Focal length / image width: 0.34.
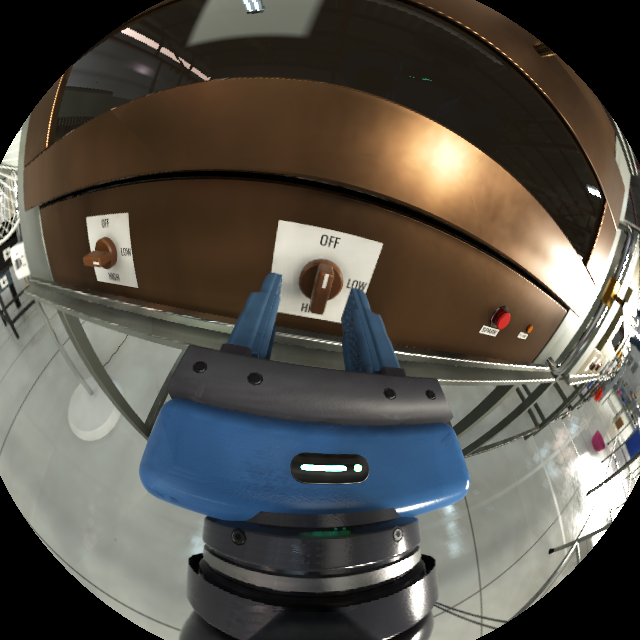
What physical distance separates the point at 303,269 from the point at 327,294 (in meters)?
0.03

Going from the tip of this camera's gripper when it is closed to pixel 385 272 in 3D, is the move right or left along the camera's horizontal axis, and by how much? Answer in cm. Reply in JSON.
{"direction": "right", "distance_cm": 6.4}

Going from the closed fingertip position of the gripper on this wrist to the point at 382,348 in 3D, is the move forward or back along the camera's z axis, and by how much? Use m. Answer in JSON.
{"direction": "back", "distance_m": 0.054}

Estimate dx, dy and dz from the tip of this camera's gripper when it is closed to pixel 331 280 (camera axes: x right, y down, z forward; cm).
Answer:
(1.3, -1.3, 0.2)

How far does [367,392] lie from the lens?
64 mm

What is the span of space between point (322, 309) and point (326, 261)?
39 millimetres

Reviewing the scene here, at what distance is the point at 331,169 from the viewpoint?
0.11 metres

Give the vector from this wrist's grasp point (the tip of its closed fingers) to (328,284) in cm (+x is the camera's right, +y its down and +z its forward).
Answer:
(1.1, -1.0, 0.3)

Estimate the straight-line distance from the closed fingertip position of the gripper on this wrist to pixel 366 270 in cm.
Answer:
6.1

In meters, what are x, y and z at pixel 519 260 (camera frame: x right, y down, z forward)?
(0.187, -0.056, 0.134)

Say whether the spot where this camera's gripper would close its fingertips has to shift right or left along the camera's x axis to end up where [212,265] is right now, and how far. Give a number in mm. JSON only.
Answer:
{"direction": "left", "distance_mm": 94}

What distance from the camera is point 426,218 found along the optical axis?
6.62 inches

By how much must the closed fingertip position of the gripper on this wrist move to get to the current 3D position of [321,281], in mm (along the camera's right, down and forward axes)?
(6, -12, 2)

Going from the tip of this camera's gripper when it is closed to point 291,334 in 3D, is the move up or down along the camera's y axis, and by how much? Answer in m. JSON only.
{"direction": "down", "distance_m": 0.030}

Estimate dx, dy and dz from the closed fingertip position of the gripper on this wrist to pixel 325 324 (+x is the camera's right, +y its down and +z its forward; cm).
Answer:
(1.0, 2.1, 6.5)

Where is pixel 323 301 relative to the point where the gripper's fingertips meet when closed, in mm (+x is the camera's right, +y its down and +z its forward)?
(7, 2, 12)

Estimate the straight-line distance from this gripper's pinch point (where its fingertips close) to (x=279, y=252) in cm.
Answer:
5.4

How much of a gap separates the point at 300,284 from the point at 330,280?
0.03 m

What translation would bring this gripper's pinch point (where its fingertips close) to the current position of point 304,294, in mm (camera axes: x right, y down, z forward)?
(-9, -6, 32)

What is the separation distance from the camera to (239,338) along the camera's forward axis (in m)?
0.08
